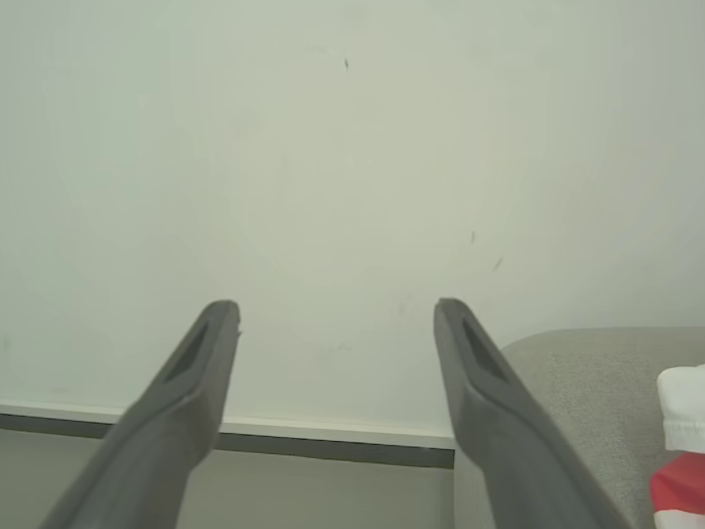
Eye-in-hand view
> Can you tell how far the seat @ (596, 384) is from the camera?
15in
> Does the surface at (637, 366) or the surface at (626, 467) sit farther from the camera?
The surface at (637, 366)
> If you measured straight from the surface at (626, 467) to the seat @ (596, 384) with a ruler, what would you get?
4in
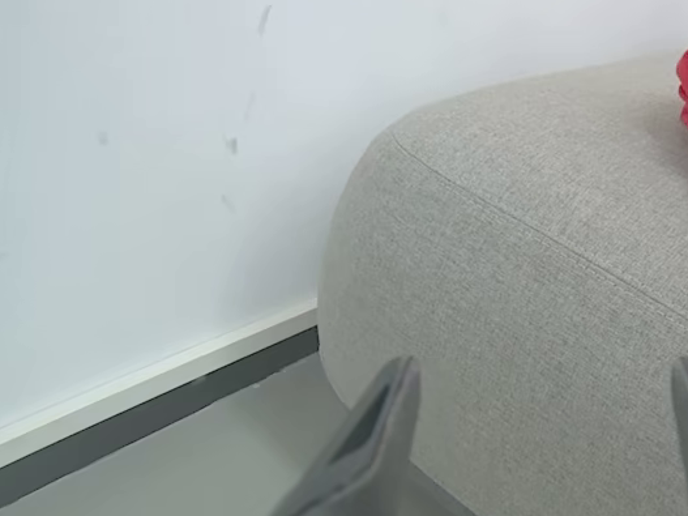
> Can you tell how far the surface at (89, 363) is from the camera?
22in
> Does the surface at (612, 170) or the surface at (193, 162) sit farther from the camera?
The surface at (193, 162)
> If you measured straight from the surface at (48, 269) to the surface at (612, 170) with a ruler, what would you get?
15in
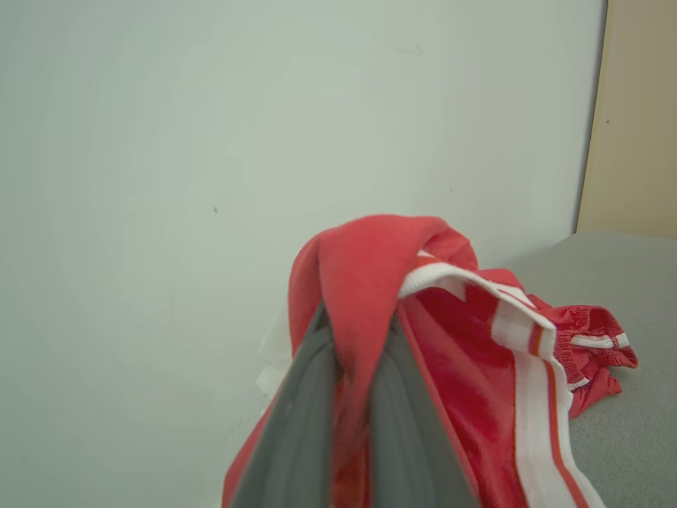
> Can you tell how far the surface at (567, 118) is from the camera?
45in
> Does the surface at (589, 442) or the surface at (63, 490) sit farther from the camera?
The surface at (63, 490)
> If you measured straight from the surface at (20, 468) to the surface at (508, 261) with a ruler, what would you get?
48in
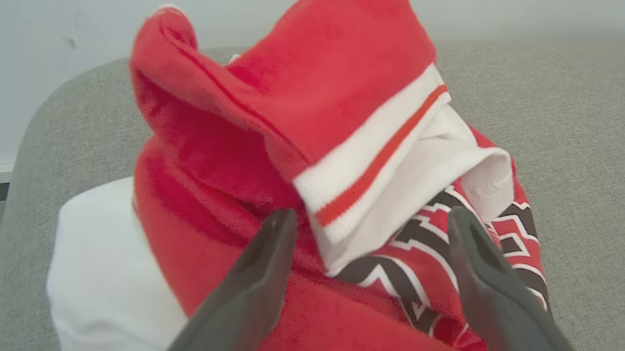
> Can you tell how far the surface at (514, 31) is from the camera?
18in
> Does the surface at (126, 16) or the surface at (70, 347) sit farther from the camera?
The surface at (126, 16)
> If you measured straight from the surface at (126, 16) to the surface at (86, 343) with a ruler, what would you get?
16in
